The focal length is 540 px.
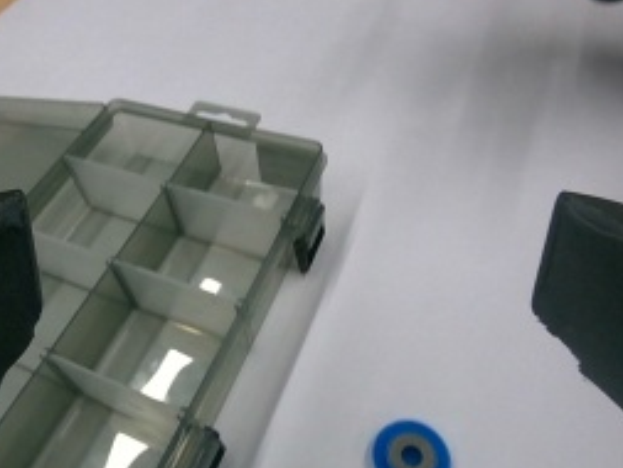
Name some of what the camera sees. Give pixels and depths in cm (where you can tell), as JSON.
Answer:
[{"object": "blue ring", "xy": [407, 456]}, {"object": "box", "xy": [136, 309], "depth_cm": 25.8}]

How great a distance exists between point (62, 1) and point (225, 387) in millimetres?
411

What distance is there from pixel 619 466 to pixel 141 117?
274 mm

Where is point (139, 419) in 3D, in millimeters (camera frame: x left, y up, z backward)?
(74, -80, -223)

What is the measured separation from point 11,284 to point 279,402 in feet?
0.577

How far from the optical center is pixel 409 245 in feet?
0.927

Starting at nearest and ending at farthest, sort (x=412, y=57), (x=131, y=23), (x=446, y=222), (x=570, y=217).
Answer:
(x=570, y=217) < (x=446, y=222) < (x=412, y=57) < (x=131, y=23)

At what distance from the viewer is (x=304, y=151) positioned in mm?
273

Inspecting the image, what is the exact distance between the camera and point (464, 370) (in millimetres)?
240

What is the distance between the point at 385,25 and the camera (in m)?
0.410

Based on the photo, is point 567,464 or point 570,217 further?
point 567,464

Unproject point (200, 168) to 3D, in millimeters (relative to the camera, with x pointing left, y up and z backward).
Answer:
(61, 36, -287)

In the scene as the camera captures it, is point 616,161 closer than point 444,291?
No

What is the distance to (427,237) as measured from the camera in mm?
285

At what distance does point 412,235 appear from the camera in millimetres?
286

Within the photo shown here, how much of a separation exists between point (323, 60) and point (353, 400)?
9.80 inches

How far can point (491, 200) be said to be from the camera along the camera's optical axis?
0.985 ft

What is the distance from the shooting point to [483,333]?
251 millimetres
